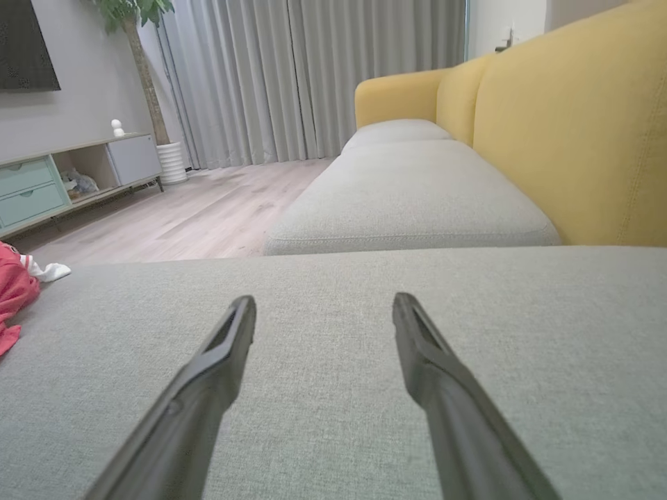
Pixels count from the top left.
**Question:** Report the depth value at the surface at (0, 101).
A) 55.3 in
B) 80.2 in
**Answer:** B

**Question:** How far off is the surface at (90, 116) from whoever took this picture?
A) 106.3 in
B) 58.5 in
**Answer:** A

**Question:** Could you work out the distance between the surface at (117, 36) and the surface at (333, 466)?
A) 156.8 in
B) 297.9 in
**Answer:** A

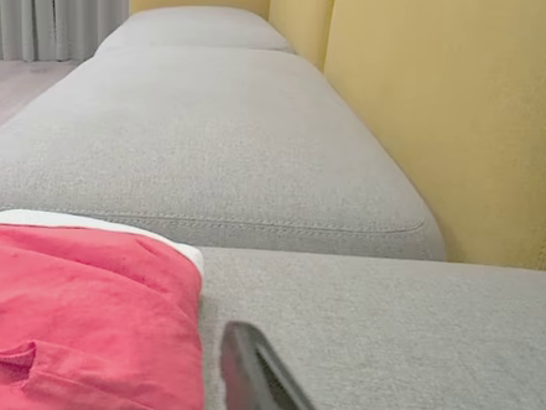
**Question:** Report the depth value at the surface at (303, 202).
A) 38.1 in
B) 25.1 in
**Answer:** B

**Question:** How far off is the surface at (259, 198) from whoever took this picture?
A) 14.9 in
B) 41.6 in
C) 24.9 in
**Answer:** C

**Question:** Could you work out the distance between the surface at (208, 176) and the surface at (448, 198)?
A) 6.4 in
B) 11.0 in
**Answer:** B

